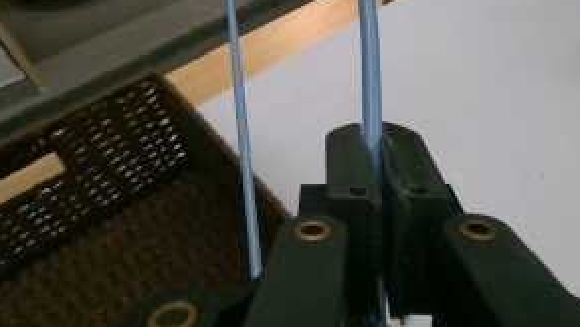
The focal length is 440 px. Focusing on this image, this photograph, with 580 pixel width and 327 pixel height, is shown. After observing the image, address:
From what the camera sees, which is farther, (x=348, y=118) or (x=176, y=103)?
(x=348, y=118)

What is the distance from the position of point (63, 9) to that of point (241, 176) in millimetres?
1741

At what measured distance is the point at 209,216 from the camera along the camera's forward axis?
392 millimetres

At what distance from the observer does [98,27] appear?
1609mm

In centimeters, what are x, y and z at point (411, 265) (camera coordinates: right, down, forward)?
(2.2, 1.9, 8.1)

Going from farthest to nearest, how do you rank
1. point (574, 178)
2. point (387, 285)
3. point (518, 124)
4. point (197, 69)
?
point (197, 69) > point (518, 124) > point (574, 178) > point (387, 285)

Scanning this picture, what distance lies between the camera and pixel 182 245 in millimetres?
379

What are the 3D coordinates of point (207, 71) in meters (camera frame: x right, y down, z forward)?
(-0.101, -0.113, 0.542)

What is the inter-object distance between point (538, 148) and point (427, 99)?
0.395 feet

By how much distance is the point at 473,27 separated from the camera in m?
0.525

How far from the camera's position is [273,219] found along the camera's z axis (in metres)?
0.278

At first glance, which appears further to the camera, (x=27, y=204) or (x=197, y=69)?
(x=197, y=69)

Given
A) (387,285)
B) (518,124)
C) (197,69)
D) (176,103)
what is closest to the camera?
(387,285)

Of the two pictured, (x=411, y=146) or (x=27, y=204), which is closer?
(x=411, y=146)

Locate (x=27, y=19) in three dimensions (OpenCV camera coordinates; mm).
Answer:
(-976, -541, 1677)

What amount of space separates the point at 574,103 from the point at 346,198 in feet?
1.534

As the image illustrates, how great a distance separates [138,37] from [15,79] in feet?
1.306

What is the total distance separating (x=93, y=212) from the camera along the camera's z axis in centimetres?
39.6

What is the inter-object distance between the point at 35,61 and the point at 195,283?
147.2 centimetres

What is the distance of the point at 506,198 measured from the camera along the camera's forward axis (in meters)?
0.382

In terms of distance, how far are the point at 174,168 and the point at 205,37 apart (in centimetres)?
124.3

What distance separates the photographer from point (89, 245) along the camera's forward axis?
1.278 feet

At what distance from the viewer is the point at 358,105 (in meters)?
0.464
